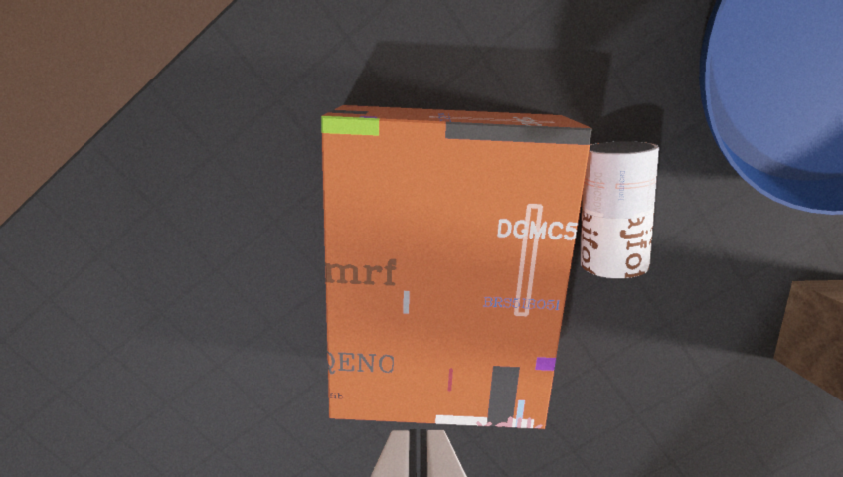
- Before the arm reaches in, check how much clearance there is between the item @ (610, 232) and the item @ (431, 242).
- 0.9 cm
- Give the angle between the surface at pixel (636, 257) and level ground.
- 18°
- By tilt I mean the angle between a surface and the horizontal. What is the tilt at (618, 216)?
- 17°
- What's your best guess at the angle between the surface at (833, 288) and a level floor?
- 90°
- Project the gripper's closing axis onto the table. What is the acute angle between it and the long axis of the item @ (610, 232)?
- 85°
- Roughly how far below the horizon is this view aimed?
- 70°
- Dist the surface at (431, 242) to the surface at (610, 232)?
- 8.7 cm
